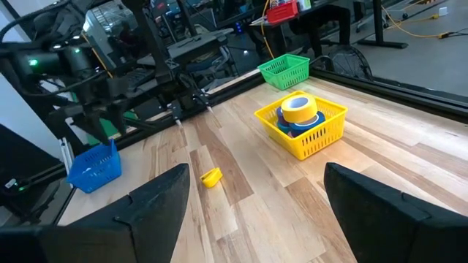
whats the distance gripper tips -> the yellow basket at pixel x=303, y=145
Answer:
28.9 cm
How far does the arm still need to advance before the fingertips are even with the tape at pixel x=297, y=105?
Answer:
32.3 cm
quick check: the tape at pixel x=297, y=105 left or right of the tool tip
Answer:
right
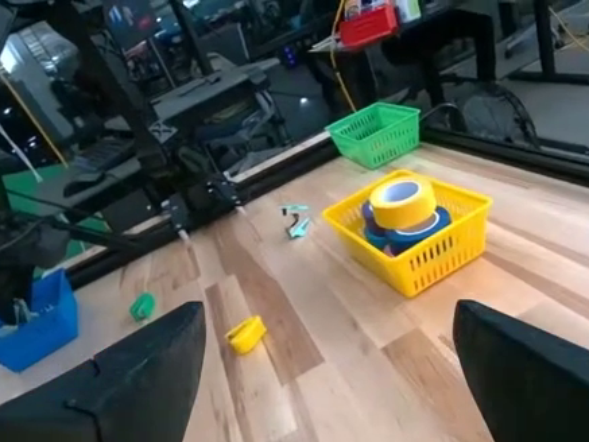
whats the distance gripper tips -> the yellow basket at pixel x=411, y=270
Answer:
28.8 cm
